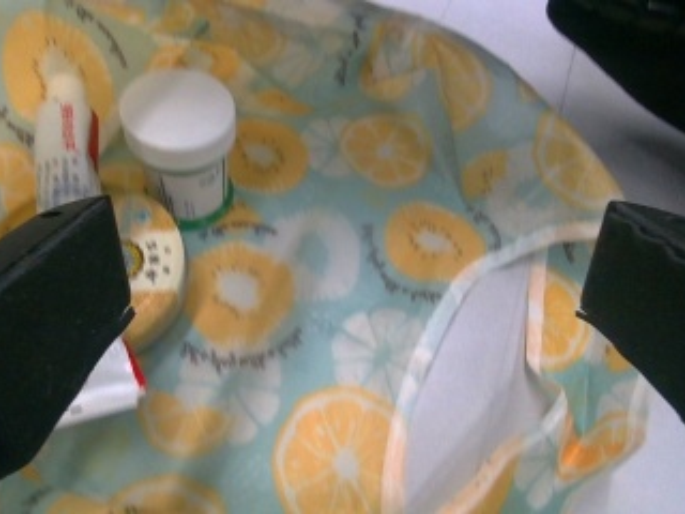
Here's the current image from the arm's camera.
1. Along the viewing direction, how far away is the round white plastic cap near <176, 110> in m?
approximately 0.168m
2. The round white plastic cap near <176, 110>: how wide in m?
approximately 0.039m
